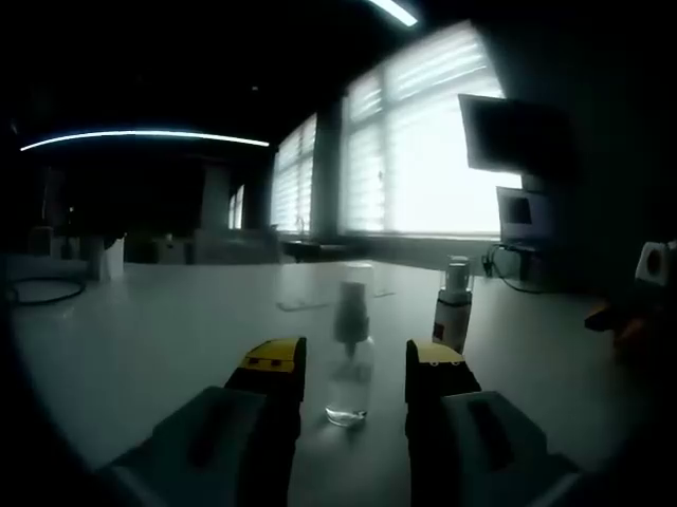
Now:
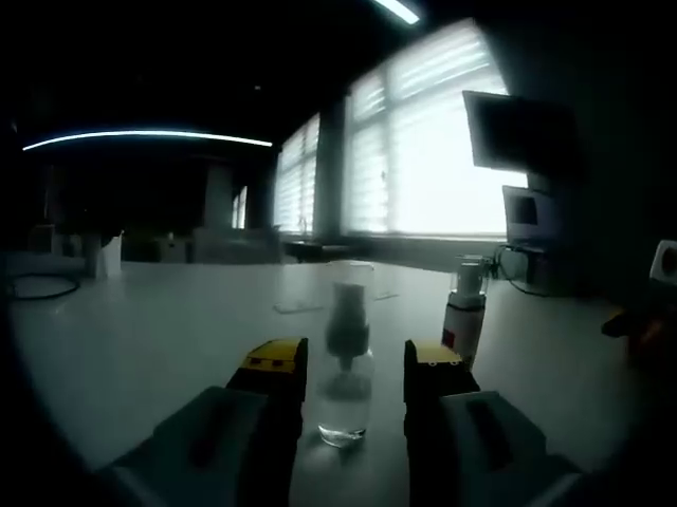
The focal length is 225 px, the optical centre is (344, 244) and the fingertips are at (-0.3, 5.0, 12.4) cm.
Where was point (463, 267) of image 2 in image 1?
[451, 267]
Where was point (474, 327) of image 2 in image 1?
[461, 321]
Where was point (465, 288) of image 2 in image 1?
[453, 286]
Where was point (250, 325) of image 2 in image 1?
[250, 325]
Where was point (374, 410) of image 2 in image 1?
[375, 397]
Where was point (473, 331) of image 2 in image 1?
[460, 324]
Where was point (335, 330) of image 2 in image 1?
[342, 321]
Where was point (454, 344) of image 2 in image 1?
[443, 336]
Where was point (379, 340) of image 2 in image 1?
[377, 335]
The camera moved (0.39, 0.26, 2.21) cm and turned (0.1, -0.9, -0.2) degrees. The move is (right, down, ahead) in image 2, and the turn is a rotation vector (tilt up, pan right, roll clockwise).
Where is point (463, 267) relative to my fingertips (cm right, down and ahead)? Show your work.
Same point in image 1: (451, 267)
Lens distortion: small
Without the rotation = (451, 267) rotated by (-0.1, 0.9, 0.2) degrees = (455, 268)
Disparity in x = 455 - 463 = -8 px, too small to triangulate
Depth by eye ≈ 16.0 cm
Right of the camera ≈ 9.5 cm
Down from the camera ≈ 1.8 cm
Offset = (right, down, depth) - fingertips = (9.5, 1.8, 16.0) - (-0.3, 5.0, 12.4) = (9.8, -3.2, 3.6) cm
Would the fingertips close on that exact spot? no
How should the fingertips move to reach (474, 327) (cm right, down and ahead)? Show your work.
Same point in image 1: (461, 321)
Lens distortion: too large to triangulate
Depth by eye ≈ 14.7 cm
Right of the camera ≈ 10.3 cm
Down from the camera ≈ 6.6 cm
Offset = (right, down, depth) - fingertips = (10.3, 6.6, 14.7) - (-0.3, 5.0, 12.4) = (10.6, 1.6, 2.3) cm
Would the fingertips close on that exact spot? no
